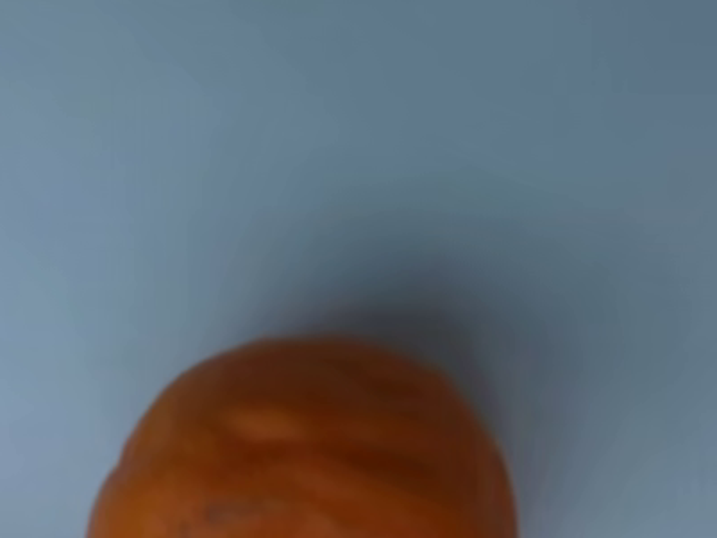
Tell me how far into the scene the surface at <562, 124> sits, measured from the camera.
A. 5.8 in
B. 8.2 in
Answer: B.
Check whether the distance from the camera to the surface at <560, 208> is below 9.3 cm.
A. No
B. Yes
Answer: A.
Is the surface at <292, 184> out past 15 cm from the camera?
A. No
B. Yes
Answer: B.
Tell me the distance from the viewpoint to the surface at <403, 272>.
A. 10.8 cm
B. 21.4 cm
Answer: B.
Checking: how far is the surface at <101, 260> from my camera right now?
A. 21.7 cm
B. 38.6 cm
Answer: A.
